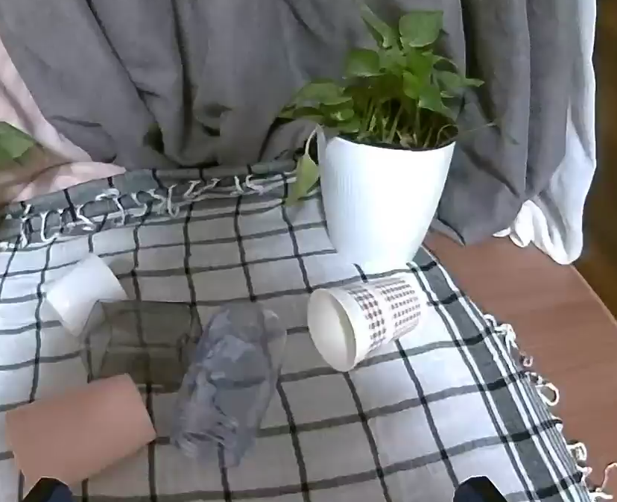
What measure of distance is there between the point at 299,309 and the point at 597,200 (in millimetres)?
392

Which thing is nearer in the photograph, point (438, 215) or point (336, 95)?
point (336, 95)

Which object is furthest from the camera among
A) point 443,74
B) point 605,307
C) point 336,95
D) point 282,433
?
point 605,307

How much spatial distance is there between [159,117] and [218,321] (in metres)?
0.31

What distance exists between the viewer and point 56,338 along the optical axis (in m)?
0.42

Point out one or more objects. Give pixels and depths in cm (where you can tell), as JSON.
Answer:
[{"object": "clear cup", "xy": [229, 386]}, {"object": "patterned cup", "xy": [367, 318], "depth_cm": 37.0}]

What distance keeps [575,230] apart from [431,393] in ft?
1.04

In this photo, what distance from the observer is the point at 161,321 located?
37.6cm

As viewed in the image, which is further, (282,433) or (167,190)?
(167,190)

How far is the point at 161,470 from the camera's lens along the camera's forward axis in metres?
0.32

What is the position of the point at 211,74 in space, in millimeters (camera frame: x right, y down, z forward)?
(-102, -201, 481)

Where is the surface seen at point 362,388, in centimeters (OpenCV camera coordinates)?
(4.8, 11.8, 38.5)

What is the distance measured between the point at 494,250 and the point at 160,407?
439mm

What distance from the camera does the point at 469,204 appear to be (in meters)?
0.55

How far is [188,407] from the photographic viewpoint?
0.996 ft

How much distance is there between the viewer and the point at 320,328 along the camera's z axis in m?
0.41

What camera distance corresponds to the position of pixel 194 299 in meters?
0.47

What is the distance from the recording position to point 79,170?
0.58m
